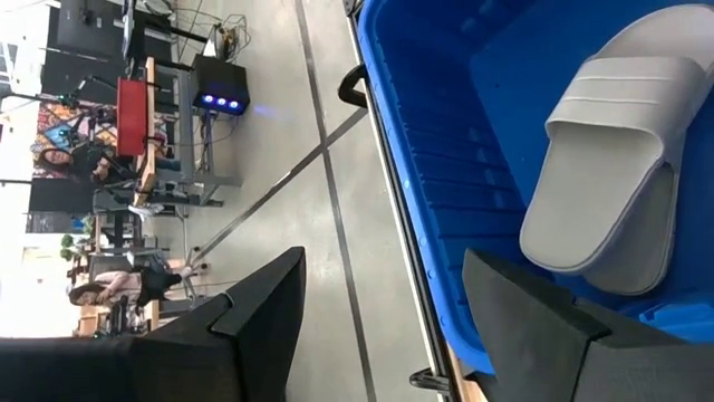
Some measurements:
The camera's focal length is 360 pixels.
the light grey slide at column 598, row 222 horizontal offset from tool tip: Right by 20.8 cm
the wide strap at column 628, row 93 lateral offset from jaws: Right by 22.0 cm
camera depth of the wide strap at column 628, row 93: 30.7 cm
up-down alignment to the wide strap at column 628, row 93, tool frame: Up by 4.0 cm
